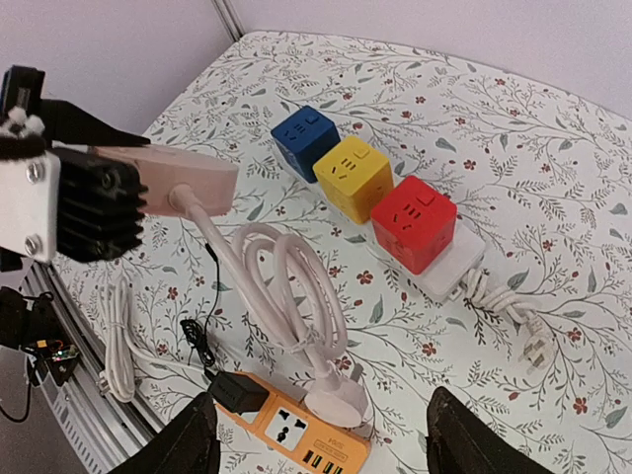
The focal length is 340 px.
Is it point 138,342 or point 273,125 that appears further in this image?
point 273,125

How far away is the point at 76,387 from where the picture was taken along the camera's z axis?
38.8cm

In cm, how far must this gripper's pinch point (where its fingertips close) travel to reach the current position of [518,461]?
5.9

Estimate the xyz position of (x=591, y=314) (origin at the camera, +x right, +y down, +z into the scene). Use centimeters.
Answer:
(29.5, 8.6, 27.4)

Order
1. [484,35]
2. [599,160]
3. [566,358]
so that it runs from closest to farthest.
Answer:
[566,358] → [599,160] → [484,35]

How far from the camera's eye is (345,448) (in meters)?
0.260

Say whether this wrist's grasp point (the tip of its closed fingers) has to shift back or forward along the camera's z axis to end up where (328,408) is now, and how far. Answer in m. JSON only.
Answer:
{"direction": "forward", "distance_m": 0.111}

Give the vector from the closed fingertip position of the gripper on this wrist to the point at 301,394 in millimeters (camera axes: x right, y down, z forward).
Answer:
(-18, 112, 229)

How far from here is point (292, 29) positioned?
66.3 centimetres

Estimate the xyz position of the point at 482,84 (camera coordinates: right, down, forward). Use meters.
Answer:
(0.263, -0.241, 0.458)

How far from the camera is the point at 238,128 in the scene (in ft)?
1.782

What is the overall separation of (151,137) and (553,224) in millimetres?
704

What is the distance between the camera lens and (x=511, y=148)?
39.2cm

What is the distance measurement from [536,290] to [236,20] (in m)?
0.848

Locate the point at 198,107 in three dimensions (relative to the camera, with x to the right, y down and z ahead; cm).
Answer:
(-23.8, -25.6, 61.3)

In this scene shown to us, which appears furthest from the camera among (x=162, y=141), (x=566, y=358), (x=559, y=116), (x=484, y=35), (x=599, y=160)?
(x=162, y=141)

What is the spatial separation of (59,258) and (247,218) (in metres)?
0.430

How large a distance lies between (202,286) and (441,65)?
1.682ft

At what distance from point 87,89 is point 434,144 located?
0.648 meters

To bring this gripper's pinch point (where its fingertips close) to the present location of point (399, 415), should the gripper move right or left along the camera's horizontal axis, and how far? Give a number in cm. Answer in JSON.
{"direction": "right", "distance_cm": 7.8}

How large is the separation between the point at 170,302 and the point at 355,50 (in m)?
0.539

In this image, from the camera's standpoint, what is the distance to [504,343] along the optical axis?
0.960 ft

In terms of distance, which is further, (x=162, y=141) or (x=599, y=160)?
(x=162, y=141)

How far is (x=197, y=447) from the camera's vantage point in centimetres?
7.6

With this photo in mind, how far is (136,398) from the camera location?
14.25 inches

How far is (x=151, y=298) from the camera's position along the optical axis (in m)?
0.427

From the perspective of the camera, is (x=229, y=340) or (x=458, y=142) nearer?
(x=229, y=340)
